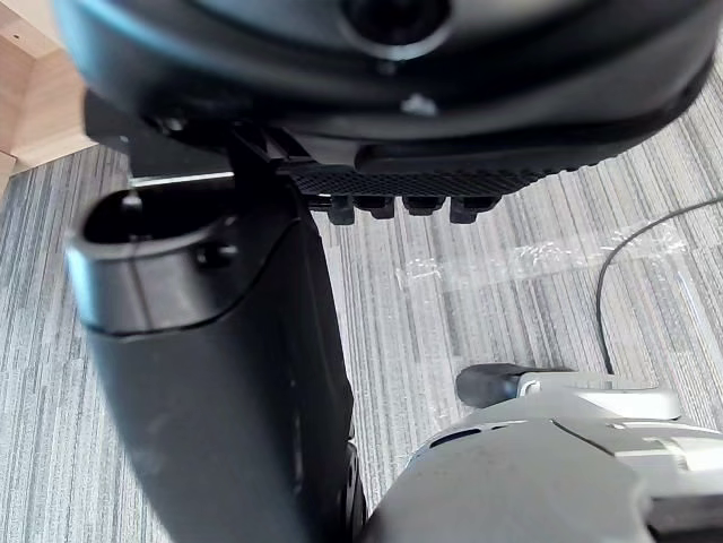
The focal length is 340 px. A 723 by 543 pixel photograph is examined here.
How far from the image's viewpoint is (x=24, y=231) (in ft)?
3.270

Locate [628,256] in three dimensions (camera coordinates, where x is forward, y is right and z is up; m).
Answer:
(0.562, 0.428, 0.035)

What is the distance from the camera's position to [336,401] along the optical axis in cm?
7.0

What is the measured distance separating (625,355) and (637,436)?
0.553 meters

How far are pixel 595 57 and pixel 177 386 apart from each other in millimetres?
71

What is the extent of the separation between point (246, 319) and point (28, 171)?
1.499 metres

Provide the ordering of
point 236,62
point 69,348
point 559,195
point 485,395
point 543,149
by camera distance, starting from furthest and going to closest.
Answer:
point 69,348 → point 559,195 → point 485,395 → point 543,149 → point 236,62

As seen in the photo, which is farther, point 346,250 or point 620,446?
point 346,250

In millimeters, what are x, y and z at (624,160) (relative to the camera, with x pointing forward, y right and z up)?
(599, 450, 205)

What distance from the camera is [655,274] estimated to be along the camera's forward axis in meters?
0.545

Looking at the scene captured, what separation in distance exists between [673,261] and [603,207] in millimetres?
133

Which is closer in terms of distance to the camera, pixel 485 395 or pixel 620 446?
pixel 620 446

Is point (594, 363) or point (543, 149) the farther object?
point (594, 363)

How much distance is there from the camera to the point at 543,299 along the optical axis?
1.914 feet

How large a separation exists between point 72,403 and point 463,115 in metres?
1.068

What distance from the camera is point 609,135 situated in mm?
61

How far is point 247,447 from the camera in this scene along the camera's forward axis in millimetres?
50

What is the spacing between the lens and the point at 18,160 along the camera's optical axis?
3.337ft

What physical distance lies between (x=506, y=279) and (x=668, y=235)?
257 millimetres

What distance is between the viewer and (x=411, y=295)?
64.9 cm

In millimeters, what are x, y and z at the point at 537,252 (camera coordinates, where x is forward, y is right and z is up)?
(604, 299, 43)

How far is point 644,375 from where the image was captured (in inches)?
20.38

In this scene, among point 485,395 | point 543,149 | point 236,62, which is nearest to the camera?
point 236,62
